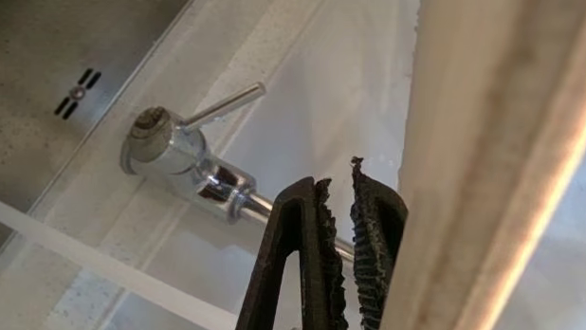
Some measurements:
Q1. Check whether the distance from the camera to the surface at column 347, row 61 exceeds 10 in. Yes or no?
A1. Yes

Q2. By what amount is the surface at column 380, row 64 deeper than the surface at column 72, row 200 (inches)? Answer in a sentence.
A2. Behind the surface at column 72, row 200, at a greater camera distance, sits the surface at column 380, row 64, by 5.3 in.

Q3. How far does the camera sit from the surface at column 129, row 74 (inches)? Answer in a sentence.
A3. The camera is separated from the surface at column 129, row 74 by 20.1 in.

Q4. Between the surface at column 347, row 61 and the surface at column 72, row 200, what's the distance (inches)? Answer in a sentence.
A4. Measured point to point, the surface at column 347, row 61 and the surface at column 72, row 200 are 11.7 in apart.

